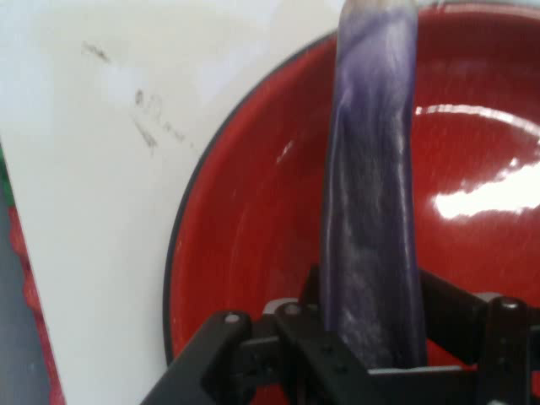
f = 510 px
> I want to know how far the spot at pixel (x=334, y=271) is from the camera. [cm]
14.9cm.
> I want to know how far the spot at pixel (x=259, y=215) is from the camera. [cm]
23.3cm.
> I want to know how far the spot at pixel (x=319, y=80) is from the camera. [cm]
22.4cm.
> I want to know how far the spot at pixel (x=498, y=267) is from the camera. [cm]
22.6cm.
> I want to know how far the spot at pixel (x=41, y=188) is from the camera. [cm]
25.4cm.
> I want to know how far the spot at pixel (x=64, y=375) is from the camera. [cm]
23.5cm.
